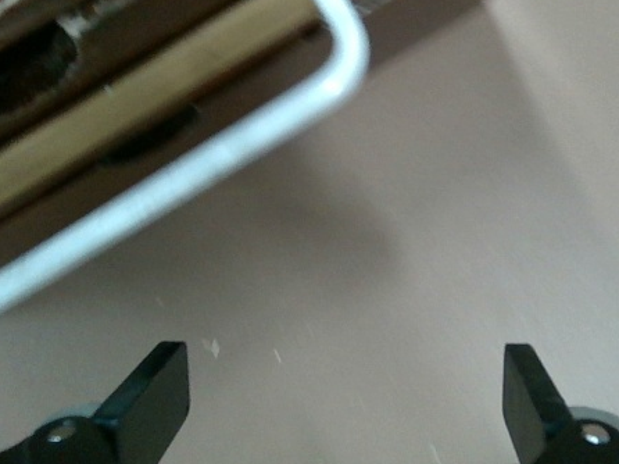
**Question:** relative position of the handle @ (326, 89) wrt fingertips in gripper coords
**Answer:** Left: 0.2 inches, then up: 3.4 inches, then back: 0.2 inches.

